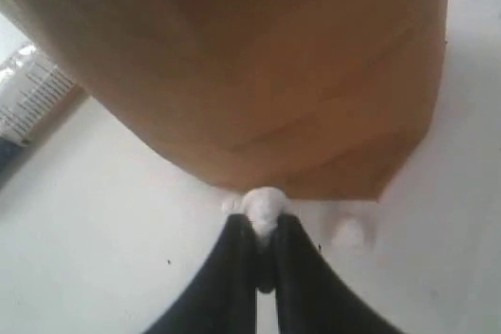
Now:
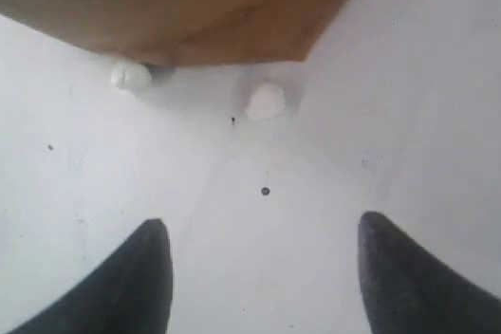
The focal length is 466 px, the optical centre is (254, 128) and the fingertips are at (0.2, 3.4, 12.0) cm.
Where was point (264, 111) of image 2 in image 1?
[348, 242]
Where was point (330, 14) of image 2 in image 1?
[399, 163]
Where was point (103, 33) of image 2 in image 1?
[229, 174]
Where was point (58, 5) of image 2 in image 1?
[213, 156]
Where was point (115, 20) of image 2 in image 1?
[245, 166]
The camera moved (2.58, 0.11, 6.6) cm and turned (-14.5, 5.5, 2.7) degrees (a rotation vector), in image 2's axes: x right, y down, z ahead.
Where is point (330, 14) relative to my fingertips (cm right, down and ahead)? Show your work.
Same point in image 1: (399, 163)
Lens distortion: small
Without the rotation = (399, 163) rotated by (14.5, -5.5, -2.7) degrees = (351, 39)
Disparity in y = 39 - 14 = 25 px
Pixels from centre = 39 - 128 = -89 px
Depth = (focal length · move down - pixels from centre · move ahead) / disparity = (466 · 0.11 - (-89) · 6.6) / 25 = (51.26 - (-587.4)) / 25 = 638.66 / 25 = 25.5 cm
Right of the camera = (x - centre x) · depth / focal length = (330 - 254) · 25.5 / 466 = 4.2 cm
Down from the camera = (y - centre y) · depth / focal length = (14 - 128) · 25.5 / 466 = -6.2 cm
Offset = (right, down, depth) - fingertips = (4.2, -6.2, 25.5) - (0.2, 3.4, 12.0) = (4.0, -9.6, 13.5) cm
Is that point where the fingertips would close? no
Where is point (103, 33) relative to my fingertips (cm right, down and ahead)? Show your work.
Same point in image 1: (229, 174)
Lens distortion: small
Without the rotation = (229, 174) rotated by (14.5, -5.5, -2.7) degrees = (183, 57)
Disparity in x = 183 - 103 = 80 px
Pixels from centre = 183 - 254 = -71 px
Depth = (focal length · move right - pixels from centre · move ahead) / disparity = (466 · 2.58 - (-71) · 6.6) / 80 = (1202.28 - (-468.6)) / 80 = 1670.88 / 80 = 20.9 cm
Right of the camera = (x - centre x) · depth / focal length = (103 - 254) · 20.9 / 466 = -6.8 cm
Down from the camera = (y - centre y) · depth / focal length = (33 - 128) · 20.9 / 466 = -4.3 cm
Offset = (right, down, depth) - fingertips = (-6.8, -4.3, 20.9) - (0.2, 3.4, 12.0) = (-7.0, -7.7, 8.9) cm
Is that point where the fingertips would close? no
